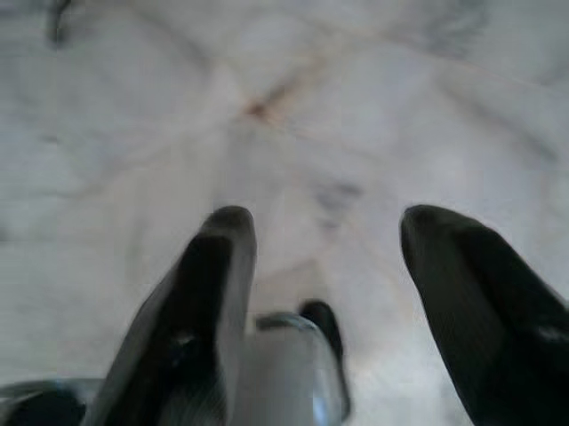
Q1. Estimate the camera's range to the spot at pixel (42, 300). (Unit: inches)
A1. Depth: 30.2in.

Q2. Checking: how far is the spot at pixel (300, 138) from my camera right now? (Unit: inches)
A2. The spot at pixel (300, 138) sits about 27.6in away.

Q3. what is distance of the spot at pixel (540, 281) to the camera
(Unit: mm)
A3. Maybe 63mm.

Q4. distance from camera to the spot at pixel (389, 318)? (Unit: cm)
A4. Close to 58.3cm.

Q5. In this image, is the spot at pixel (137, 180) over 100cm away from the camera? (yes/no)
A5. no

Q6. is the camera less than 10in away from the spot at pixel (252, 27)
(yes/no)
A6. no

